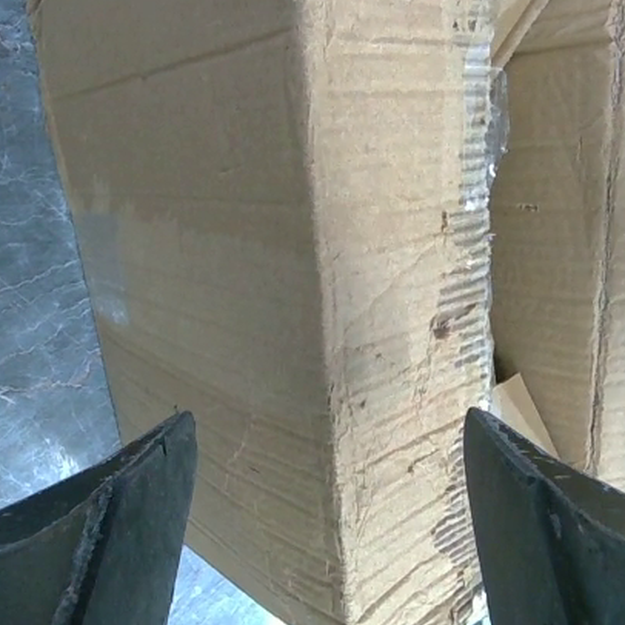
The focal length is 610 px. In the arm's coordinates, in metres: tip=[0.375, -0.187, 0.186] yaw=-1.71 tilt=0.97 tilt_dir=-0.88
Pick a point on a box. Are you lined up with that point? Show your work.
Box: pixel (274, 145)
Spot straight below the gripper: (299, 416)
Offset right in the image ≈ -0.005 m
Offset up in the image ≈ 0.066 m
Image right, in the arm's axes = (cos(yaw), sin(yaw)) = (cos(-1.71), sin(-1.71)) = (-0.139, -0.990)
Image up, in the arm's axes = (-sin(yaw), cos(yaw)) = (0.990, -0.139)
Move = offset right * image right + offset up * image up = -0.005 * (-0.139, -0.990) + 0.066 * (0.990, -0.139) = (0.066, -0.004) m
Goal = tip + move = (0.375, -0.187) + (0.066, -0.004) = (0.441, -0.191) m
Distance to move = sqrt(0.066^2 + (-0.004)^2) = 0.066 m
Lined up (within 0.02 m)? 0.066 >= 0.02, so no
